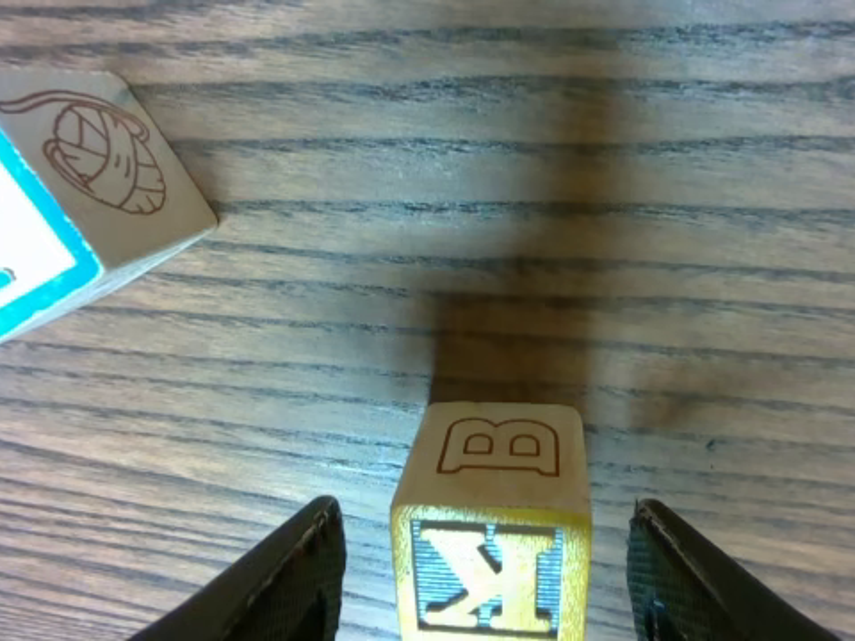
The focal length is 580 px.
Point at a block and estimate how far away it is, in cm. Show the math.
Location: (490, 519)
Endpoints: (390, 521), (590, 521)
Size in pixels = 590 − 390 = 200 px
Actual size ≈ 2.8 cm
Distance from the camera = focal length × actual size ÷ size in pixels = 580 × 2.8 ÷ 200 = 8.1 cm
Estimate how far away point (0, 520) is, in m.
0.135
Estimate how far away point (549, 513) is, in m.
0.079
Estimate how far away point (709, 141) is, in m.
0.091
